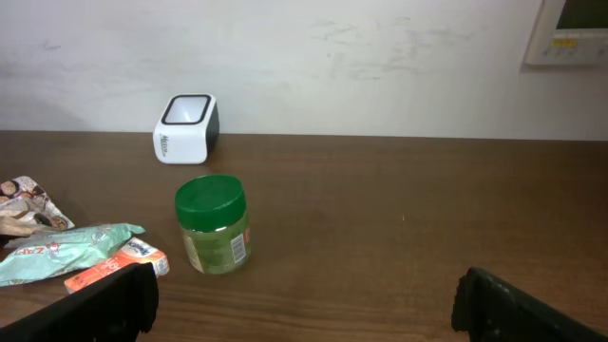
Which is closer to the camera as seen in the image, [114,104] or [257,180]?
[257,180]

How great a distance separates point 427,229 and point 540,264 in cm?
11.4

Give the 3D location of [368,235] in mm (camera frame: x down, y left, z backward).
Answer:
(77, -79, -365)

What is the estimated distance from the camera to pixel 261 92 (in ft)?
1.962

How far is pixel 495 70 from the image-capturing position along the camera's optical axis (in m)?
0.537

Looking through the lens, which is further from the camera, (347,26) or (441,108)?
(441,108)

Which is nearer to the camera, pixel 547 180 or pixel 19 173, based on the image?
pixel 547 180

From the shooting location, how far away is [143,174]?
501mm

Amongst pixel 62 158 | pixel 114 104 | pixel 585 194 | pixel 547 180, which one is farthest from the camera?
pixel 114 104

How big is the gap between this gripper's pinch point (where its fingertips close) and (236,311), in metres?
0.215

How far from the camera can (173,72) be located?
594 millimetres

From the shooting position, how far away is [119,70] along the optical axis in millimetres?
602

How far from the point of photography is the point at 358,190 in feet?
1.478

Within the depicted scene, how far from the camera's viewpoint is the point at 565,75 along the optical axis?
53.0cm

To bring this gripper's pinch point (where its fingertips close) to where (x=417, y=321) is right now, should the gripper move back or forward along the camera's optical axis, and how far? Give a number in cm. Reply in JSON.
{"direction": "forward", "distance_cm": 17.2}

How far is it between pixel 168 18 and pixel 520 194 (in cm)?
63.8

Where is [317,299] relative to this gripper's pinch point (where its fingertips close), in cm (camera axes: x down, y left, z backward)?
(8.7, -1.6, -19.3)

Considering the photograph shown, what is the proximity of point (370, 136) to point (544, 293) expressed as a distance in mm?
390

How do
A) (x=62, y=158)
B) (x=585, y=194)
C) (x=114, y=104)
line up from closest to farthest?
(x=585, y=194), (x=62, y=158), (x=114, y=104)

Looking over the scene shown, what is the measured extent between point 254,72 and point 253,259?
0.374 m

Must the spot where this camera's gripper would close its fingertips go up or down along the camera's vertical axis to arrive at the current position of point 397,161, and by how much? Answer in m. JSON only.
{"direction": "up", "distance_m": 0.050}

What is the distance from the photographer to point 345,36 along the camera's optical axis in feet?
1.751

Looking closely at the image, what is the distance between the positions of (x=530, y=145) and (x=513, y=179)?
154 millimetres

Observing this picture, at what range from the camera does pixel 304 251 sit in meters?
0.345

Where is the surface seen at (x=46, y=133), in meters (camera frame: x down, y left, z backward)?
(-0.079, 0.558, -0.667)

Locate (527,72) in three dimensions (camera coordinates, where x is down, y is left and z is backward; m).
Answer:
(-0.170, -0.396, -0.533)

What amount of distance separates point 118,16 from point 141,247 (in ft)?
1.517
